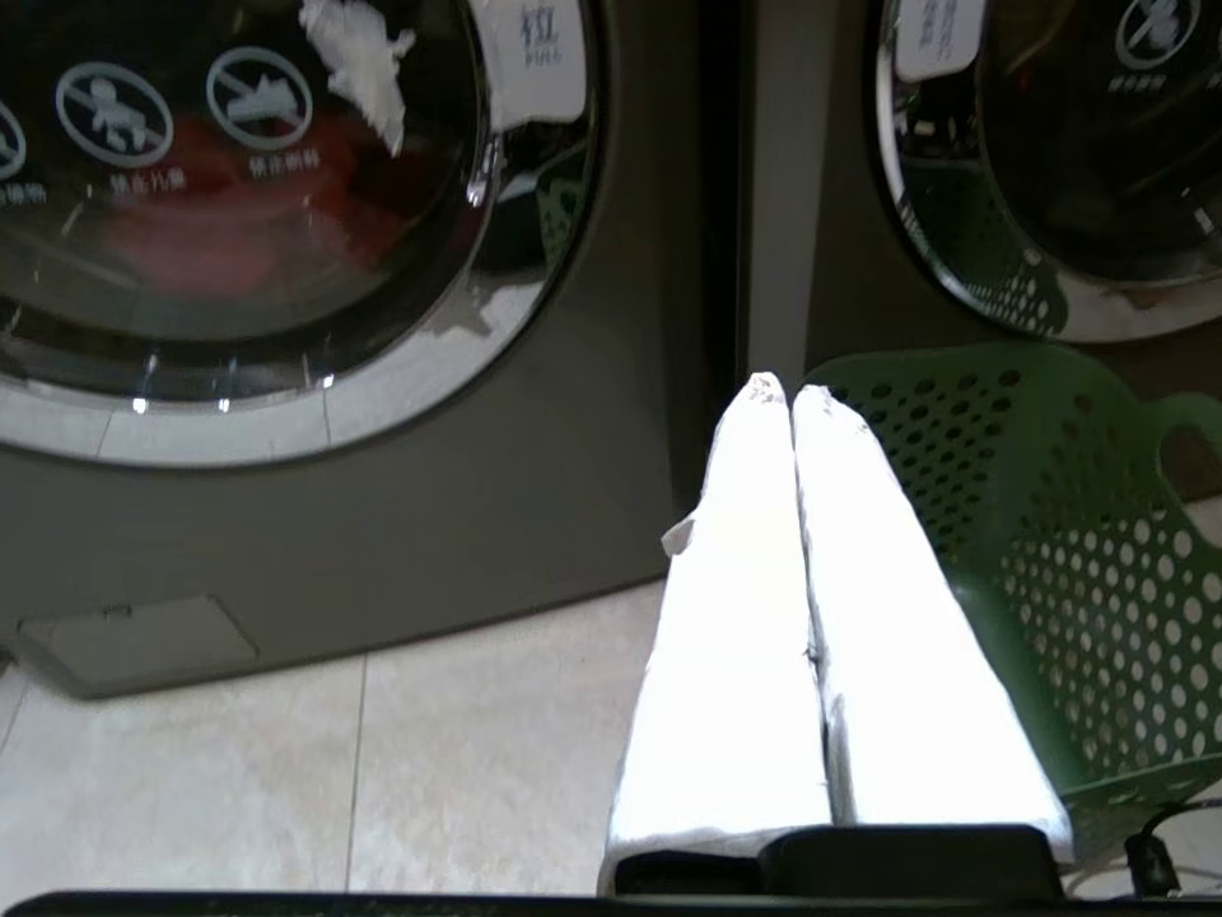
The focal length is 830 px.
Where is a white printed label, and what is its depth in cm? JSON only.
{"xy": [535, 87], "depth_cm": 49.9}
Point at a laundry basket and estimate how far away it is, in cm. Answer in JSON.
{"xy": [1139, 641], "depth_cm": 66.2}
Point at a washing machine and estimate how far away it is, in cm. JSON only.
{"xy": [1095, 173], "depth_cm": 61.1}
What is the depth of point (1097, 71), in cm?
55.3
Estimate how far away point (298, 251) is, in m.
0.551
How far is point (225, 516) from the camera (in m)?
0.664
